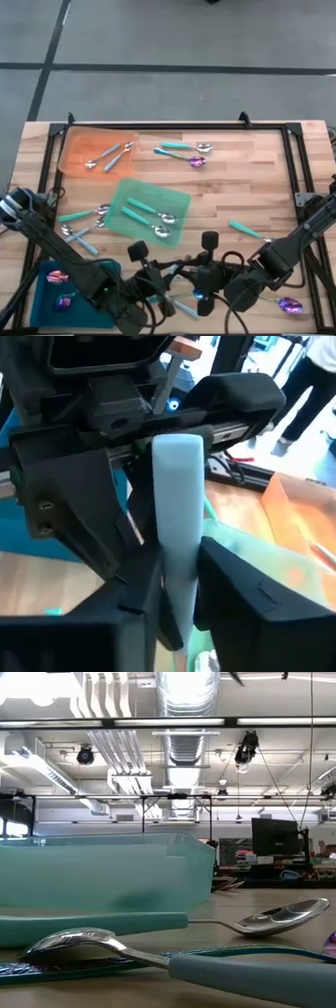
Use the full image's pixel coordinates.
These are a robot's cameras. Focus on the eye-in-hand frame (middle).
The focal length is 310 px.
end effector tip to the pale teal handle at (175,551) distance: 1.4 centimetres
